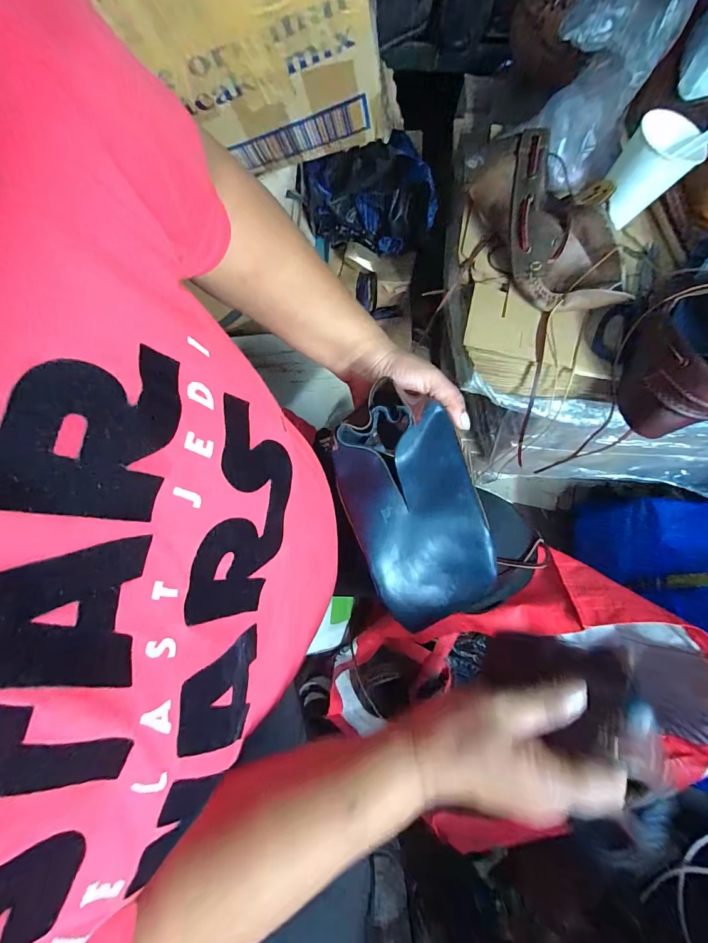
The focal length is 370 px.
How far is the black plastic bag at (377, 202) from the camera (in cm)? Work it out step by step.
Edges: (302, 194), (436, 194)
Actual size ~ 18.2 cm
Size in pixels = 436 - 302 = 134 px
Distance = focal length * actual size / size in pixels = 370 * 18.2 / 134 = 50.3 cm
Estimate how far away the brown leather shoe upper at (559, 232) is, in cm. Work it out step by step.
Edges: (512, 135), (574, 311)
Actual size ~ 20.1 cm
Size in pixels = sqrt((574 - 512)**2 + (311 - 135)**2) = 187 px
Distance = focal length * actual size / size in pixels = 370 * 20.1 / 187 = 39.8 cm
